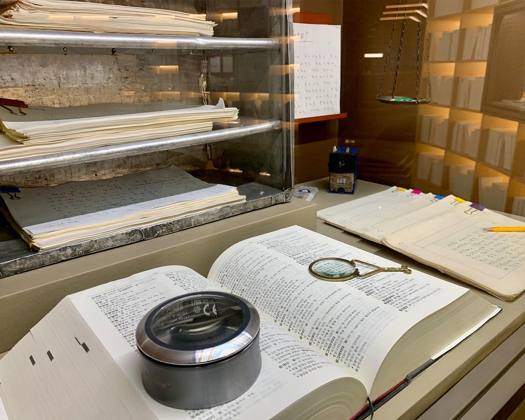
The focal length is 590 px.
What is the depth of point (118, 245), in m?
0.684
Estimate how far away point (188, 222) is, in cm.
72.5
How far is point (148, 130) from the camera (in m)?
0.687
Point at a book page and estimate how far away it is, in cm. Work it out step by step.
Location: (329, 304)
Opposite edges: (216, 262), (418, 321)
Size in pixels = √((418 - 216)² + (321 - 262)²) = 210 px
Actual size ≈ 21.9 cm
Depth = focal length × actual size / size in pixels = 590 × 21.9 / 210 = 61.5 cm
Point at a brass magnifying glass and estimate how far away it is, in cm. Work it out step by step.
Location: (347, 269)
Opposite edges: (308, 269), (411, 270)
Size in pixels = √((411 - 308)² + (270 - 269)²) = 103 px
Actual size ≈ 11.3 cm
Depth = focal length × actual size / size in pixels = 590 × 11.3 / 103 = 64.7 cm
